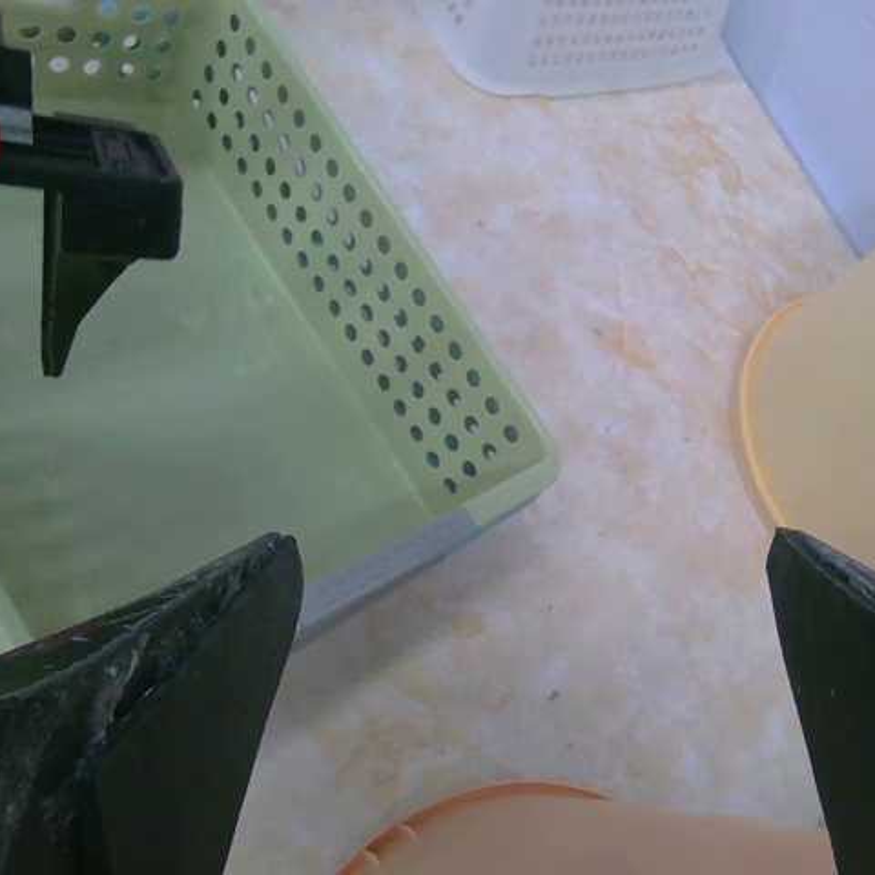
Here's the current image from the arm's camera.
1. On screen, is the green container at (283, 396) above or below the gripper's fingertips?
The green container at (283, 396) appears above the gripper's fingertips in the image.
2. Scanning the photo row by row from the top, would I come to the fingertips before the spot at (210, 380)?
No.
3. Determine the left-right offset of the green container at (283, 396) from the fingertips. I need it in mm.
133 mm to the left to line up with the green container at (283, 396).
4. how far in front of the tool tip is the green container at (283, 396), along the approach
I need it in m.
Looks like 0.195 m.
